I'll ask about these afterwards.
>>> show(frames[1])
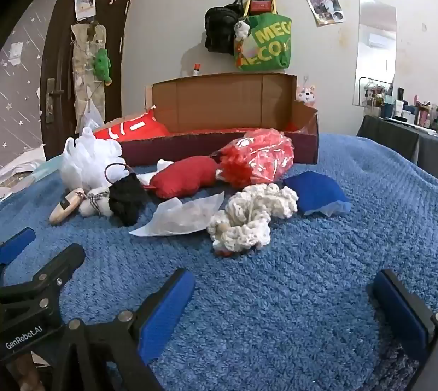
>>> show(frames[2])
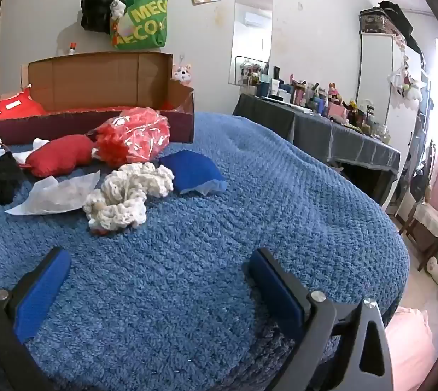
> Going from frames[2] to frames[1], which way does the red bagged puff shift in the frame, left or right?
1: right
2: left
1
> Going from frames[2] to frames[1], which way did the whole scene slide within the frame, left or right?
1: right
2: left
1
